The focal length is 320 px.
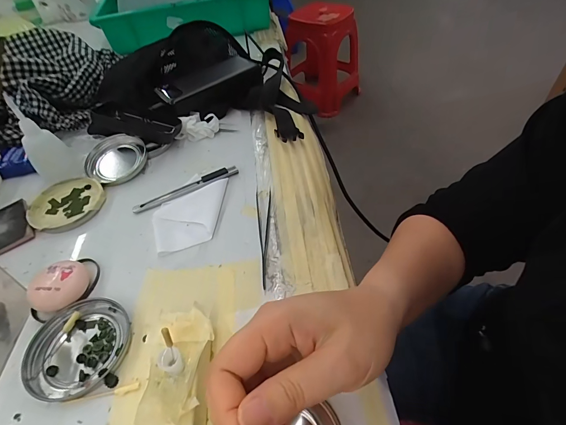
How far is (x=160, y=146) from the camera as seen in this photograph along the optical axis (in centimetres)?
43.7

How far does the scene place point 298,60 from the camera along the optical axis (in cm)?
220.2

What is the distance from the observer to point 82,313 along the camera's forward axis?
28.5cm

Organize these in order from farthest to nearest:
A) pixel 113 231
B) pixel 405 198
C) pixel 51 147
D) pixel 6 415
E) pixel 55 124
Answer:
pixel 405 198, pixel 55 124, pixel 51 147, pixel 113 231, pixel 6 415

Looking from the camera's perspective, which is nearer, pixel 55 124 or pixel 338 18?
pixel 55 124

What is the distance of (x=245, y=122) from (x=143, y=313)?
11.76 inches

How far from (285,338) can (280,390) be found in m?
0.025

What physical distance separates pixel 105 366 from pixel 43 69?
1.428 ft

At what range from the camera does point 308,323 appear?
174 millimetres

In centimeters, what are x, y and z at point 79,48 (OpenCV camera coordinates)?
(-33.5, -26.8, 53.3)

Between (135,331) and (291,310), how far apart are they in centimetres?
16.8

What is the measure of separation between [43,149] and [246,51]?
1.164ft

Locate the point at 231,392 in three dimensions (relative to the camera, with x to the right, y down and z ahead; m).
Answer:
(-0.025, 0.086, 0.154)

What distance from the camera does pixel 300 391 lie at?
155mm

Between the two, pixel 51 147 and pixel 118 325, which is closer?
pixel 118 325

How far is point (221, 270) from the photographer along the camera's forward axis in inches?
12.14

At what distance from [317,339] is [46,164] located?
39.2 cm

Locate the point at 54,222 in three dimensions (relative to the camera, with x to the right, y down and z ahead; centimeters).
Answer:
(-25.5, 1.1, 36.2)

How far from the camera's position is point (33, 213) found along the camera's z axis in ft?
1.206

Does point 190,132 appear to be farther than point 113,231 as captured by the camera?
Yes

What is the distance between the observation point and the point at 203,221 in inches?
13.60

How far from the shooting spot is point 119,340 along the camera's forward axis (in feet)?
0.878

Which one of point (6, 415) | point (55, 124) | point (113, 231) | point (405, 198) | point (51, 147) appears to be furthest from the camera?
point (405, 198)
